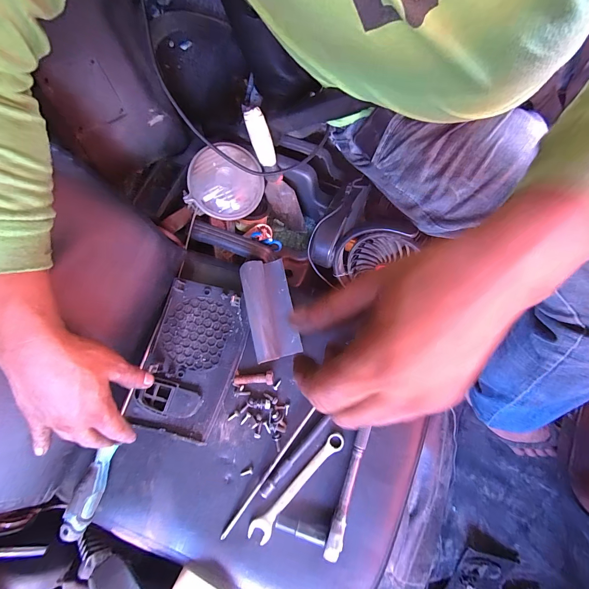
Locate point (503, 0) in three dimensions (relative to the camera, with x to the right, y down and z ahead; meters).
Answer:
(0.139, -0.195, 0.206)

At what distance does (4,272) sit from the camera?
0.246m

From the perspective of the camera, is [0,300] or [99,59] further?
[99,59]

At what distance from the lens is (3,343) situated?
0.256 meters

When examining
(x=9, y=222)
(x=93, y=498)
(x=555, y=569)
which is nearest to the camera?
(x=9, y=222)

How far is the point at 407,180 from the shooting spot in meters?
0.396

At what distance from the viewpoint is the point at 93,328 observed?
365mm

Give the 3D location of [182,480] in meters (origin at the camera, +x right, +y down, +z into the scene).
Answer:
(-0.146, 0.244, 0.406)

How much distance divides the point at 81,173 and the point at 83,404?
9.54 inches

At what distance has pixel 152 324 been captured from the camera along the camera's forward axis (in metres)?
0.440

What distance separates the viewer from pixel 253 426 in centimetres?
42.3

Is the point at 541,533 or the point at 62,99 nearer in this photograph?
the point at 62,99

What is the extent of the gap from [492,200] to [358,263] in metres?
0.204

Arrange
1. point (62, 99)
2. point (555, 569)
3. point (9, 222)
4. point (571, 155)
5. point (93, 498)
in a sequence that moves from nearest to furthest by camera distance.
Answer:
1. point (571, 155)
2. point (9, 222)
3. point (93, 498)
4. point (62, 99)
5. point (555, 569)

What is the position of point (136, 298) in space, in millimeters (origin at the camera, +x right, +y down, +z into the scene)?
(-207, 5, 405)

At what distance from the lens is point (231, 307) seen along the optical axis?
0.460 metres

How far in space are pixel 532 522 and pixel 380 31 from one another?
91.8 cm

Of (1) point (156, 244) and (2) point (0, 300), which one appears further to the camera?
(1) point (156, 244)

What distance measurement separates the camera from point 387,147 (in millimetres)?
397

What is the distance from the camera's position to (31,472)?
344 mm

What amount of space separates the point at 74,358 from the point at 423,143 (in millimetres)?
435

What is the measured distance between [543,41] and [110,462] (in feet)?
2.034

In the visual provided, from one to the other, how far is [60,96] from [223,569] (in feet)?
2.117
